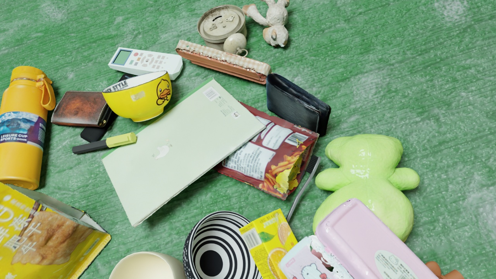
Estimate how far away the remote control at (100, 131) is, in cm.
67.4
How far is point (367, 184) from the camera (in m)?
0.447
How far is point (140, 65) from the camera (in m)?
0.685
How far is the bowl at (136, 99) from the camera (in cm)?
63.0
